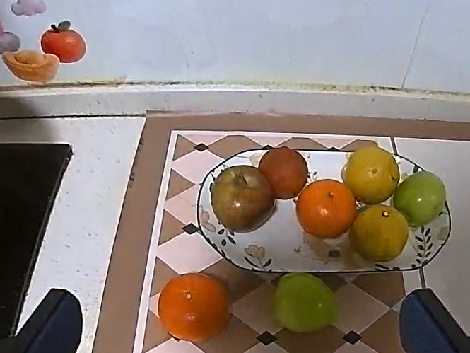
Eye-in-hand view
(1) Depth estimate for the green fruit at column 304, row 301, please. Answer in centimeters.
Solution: Roughly 36.0 centimeters.
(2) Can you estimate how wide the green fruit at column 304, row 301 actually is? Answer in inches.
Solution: Roughly 2.2 inches.
